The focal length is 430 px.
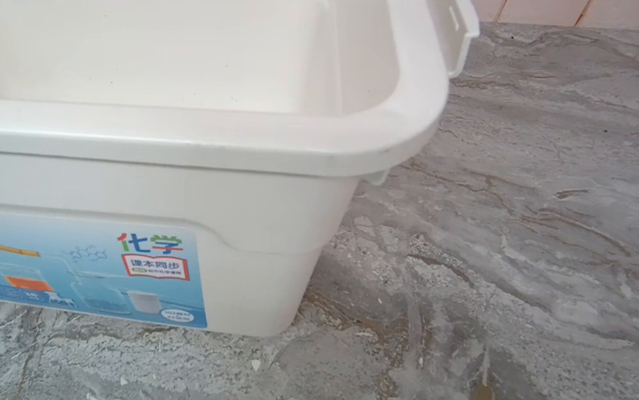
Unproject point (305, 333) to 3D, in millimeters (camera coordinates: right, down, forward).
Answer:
(-11, 75, 263)

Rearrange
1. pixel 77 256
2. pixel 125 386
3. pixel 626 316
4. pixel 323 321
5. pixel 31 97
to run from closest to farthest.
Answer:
pixel 77 256
pixel 125 386
pixel 323 321
pixel 626 316
pixel 31 97

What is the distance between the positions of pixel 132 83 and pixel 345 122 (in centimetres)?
28.3

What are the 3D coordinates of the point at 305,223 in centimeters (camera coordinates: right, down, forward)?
(-0.7, 0.8, 15.5)

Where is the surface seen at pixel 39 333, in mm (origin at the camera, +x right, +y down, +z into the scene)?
(-170, 78, 228)

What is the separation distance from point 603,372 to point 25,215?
1.001 feet

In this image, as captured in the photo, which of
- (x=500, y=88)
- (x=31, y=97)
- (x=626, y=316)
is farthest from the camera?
(x=500, y=88)

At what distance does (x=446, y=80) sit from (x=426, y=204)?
8.38 inches

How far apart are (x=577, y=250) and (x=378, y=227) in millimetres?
122

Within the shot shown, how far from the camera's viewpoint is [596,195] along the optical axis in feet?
1.204

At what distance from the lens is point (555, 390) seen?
27.2 centimetres

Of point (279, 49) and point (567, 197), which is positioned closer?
point (279, 49)

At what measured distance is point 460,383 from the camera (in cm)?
26.4

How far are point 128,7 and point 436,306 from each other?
0.285m

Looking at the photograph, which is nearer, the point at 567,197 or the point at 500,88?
the point at 567,197

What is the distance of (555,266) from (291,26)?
225mm

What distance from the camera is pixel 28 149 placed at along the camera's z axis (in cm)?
10.4

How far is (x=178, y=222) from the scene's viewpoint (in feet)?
0.497

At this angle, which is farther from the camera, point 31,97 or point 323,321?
point 31,97

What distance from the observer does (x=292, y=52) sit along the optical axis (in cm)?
32.3

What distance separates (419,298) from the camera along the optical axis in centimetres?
29.1

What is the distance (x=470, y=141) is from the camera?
0.387 meters

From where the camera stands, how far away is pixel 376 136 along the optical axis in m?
0.115
